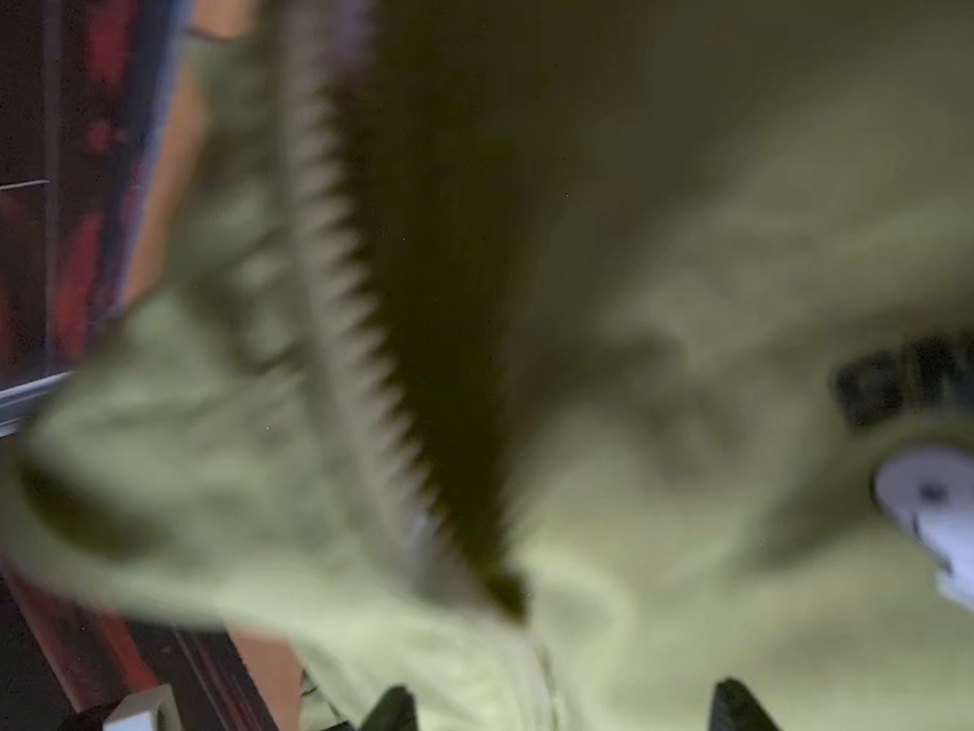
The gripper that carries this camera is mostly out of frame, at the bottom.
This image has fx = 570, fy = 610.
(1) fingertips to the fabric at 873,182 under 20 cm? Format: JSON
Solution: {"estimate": true}
